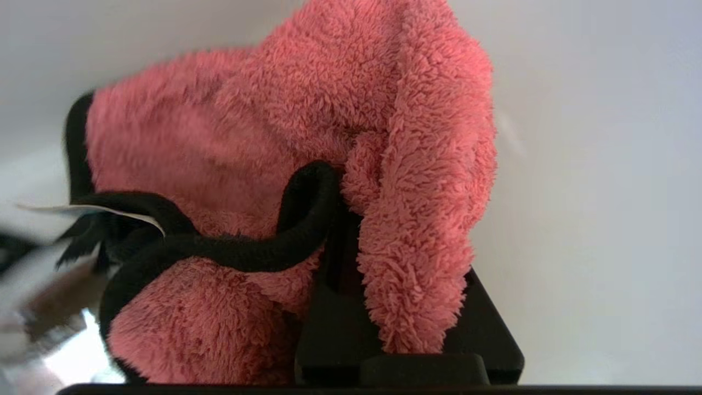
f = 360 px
Operator: Roughly how far is point (673,156) from point (564,315) in the actual scene?
Robot: 7.4 centimeters
Operator: Length of the straight line joining point (552,230) and point (597,231)?
Robot: 1.7 centimeters
Operator: Camera-to-point (173,212) range?
Robot: 13.8 centimeters
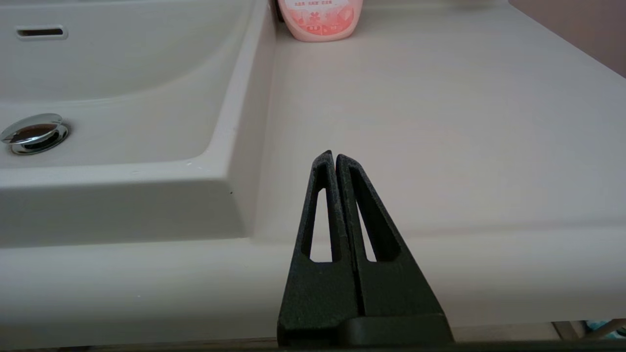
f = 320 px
Operator: Roughly how far is point (164,62) from point (391,317) in the actual scene?
Robot: 45.3 centimeters
Operator: Length of the straight line joining point (19,176) and point (359,80)?
Robot: 29.0 centimeters
Operator: Camera-to-point (359,80) range?
Robot: 34.0 centimeters
